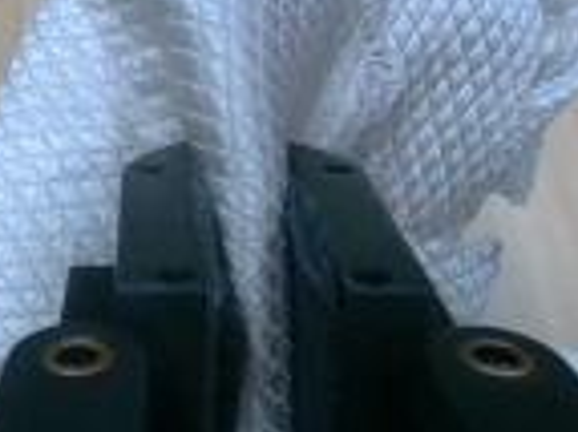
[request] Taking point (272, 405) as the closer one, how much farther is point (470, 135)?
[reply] Approx. 3.9 cm
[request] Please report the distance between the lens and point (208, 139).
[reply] Approx. 9.8 cm
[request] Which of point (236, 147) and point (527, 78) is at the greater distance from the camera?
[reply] Point (527, 78)
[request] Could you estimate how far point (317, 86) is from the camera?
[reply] Approx. 11.3 cm
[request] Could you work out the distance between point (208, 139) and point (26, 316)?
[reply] Approx. 2.8 cm
